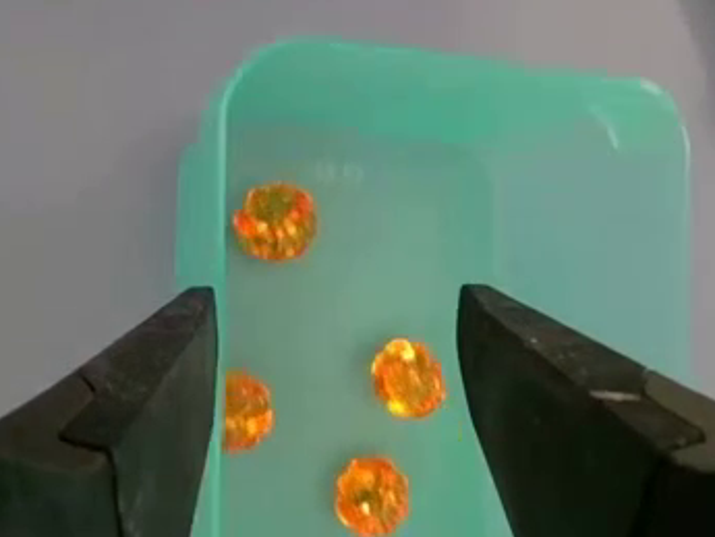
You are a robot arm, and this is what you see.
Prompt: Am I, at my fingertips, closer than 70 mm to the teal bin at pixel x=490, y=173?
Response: No.

